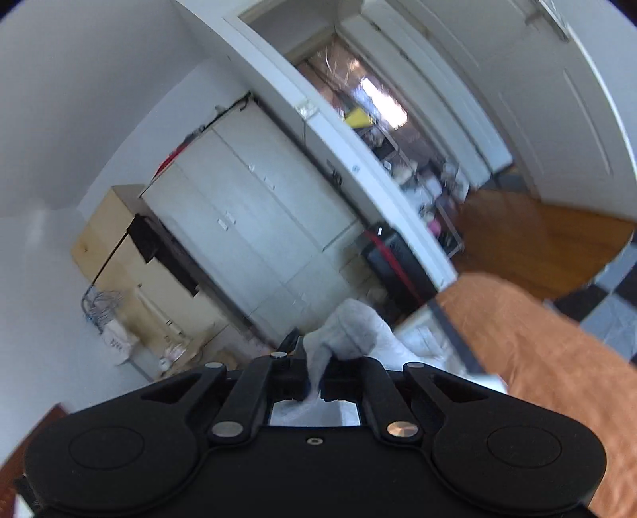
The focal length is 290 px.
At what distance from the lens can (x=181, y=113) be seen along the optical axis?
2.164 m

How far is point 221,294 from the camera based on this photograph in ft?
6.911

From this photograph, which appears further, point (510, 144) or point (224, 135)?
point (224, 135)

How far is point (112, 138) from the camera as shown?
204.1cm

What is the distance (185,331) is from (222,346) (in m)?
0.325

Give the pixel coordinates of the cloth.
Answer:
(350,330)

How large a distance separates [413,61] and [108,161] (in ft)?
9.923

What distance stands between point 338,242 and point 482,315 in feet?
5.124

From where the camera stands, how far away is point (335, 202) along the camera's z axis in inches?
81.11

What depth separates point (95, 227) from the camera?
76.05 inches

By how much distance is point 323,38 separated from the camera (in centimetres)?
210.5

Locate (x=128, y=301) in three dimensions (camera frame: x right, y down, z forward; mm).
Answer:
(-1508, 200, 2078)

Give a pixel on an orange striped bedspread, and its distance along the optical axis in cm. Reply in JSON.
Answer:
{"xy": [557, 358], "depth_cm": 35.4}

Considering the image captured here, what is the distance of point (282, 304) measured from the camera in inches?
82.46

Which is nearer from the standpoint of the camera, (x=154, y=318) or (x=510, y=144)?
(x=510, y=144)

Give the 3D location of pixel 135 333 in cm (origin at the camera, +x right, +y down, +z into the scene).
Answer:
(-149.3, 47.3, 213.4)

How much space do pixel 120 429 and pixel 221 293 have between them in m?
2.151

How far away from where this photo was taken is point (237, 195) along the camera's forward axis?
1965 mm
